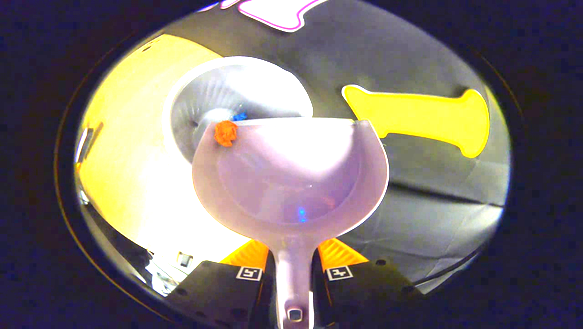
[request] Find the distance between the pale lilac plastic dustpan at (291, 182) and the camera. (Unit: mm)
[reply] 185
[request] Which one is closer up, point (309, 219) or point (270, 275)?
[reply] point (270, 275)
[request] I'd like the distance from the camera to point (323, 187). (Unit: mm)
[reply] 181
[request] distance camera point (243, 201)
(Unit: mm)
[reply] 168
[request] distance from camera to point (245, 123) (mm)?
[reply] 177
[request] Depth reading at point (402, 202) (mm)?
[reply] 374
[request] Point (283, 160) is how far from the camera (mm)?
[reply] 182
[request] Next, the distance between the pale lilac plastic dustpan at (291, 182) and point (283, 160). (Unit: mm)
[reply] 34
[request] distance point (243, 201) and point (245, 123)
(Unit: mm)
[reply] 114
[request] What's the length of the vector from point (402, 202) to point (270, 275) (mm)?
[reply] 491
